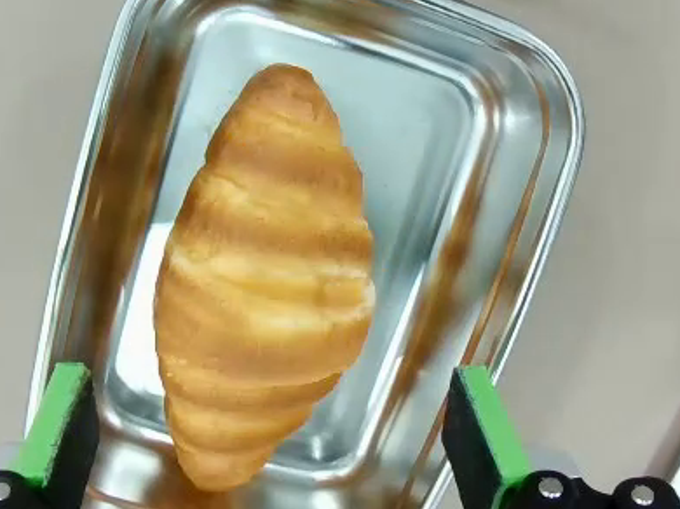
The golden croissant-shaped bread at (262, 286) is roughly 6.4 cm across.
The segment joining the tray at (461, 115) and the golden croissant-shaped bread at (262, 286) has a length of 8.9 cm.
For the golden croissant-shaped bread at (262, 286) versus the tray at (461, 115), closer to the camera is the golden croissant-shaped bread.
